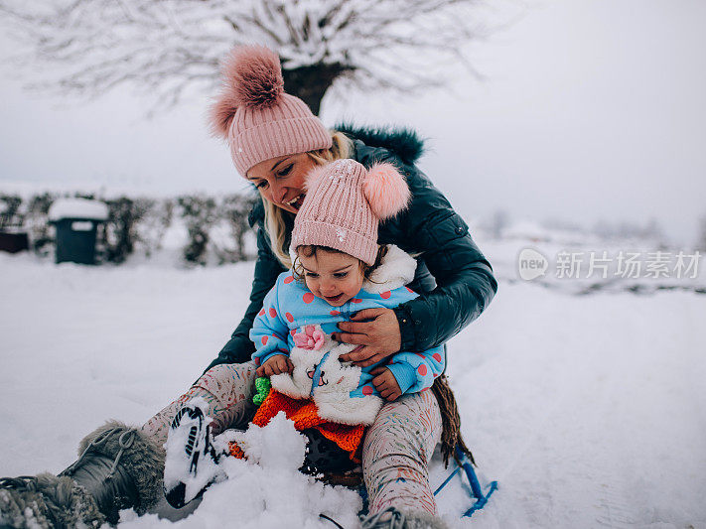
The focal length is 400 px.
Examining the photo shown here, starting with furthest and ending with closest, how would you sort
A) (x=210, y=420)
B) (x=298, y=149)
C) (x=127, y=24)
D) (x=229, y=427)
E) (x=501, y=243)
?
(x=501, y=243) > (x=127, y=24) > (x=298, y=149) > (x=229, y=427) > (x=210, y=420)

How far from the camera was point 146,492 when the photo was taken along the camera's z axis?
1.20 metres

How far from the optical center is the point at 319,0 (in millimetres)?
6151

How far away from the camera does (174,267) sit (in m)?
7.03

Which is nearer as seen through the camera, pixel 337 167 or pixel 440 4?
pixel 337 167

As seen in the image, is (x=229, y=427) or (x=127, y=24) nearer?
(x=229, y=427)

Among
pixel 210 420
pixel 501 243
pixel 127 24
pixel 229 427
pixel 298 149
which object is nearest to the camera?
pixel 210 420

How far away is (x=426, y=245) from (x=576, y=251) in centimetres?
327

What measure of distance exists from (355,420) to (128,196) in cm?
685

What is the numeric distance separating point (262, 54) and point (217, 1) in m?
5.66

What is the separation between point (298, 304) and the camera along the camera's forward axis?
5.07ft

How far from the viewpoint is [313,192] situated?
4.99 ft

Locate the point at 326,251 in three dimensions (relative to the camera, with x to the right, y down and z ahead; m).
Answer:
(-0.10, -0.05, 1.43)

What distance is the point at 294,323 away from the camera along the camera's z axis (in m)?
1.56

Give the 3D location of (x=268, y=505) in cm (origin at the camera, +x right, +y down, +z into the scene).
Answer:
(-25, 71, 118)

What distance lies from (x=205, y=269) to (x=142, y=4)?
4.13 m

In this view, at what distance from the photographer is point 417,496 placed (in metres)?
1.09

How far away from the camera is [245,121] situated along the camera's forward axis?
1.78m

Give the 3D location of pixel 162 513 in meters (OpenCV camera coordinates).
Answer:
(-0.60, 0.78, 1.25)

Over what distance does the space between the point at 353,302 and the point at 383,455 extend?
53cm

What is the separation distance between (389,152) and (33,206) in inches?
293

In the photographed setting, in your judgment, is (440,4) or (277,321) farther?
(440,4)

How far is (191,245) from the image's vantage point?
23.1 ft
